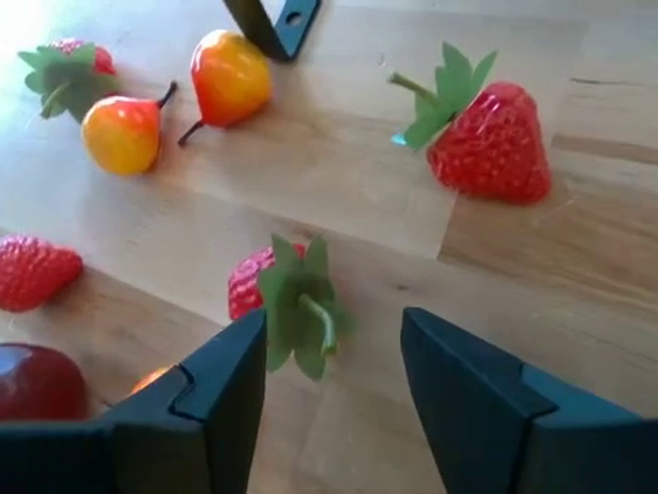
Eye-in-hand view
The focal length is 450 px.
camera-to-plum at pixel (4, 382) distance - 0.131 m.
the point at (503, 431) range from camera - 0.065 m.
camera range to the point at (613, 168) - 0.132 m.
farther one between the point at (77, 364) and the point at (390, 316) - The point at (77, 364).
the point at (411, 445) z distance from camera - 0.126 m.
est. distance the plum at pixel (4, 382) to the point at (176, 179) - 0.094 m.
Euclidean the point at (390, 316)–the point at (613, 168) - 0.077 m.
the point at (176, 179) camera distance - 0.180 m.
